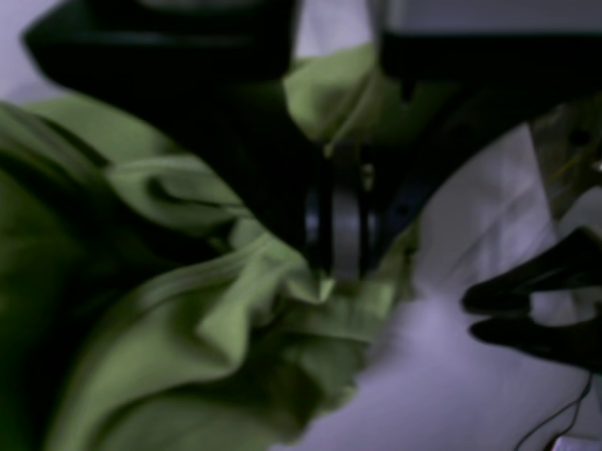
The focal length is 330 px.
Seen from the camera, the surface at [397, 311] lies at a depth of 28.3 cm.
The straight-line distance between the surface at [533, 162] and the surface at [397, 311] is 17.6 cm.
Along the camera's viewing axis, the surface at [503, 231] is 29.6 cm out.
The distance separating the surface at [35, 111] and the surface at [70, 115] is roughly 1.2 cm.
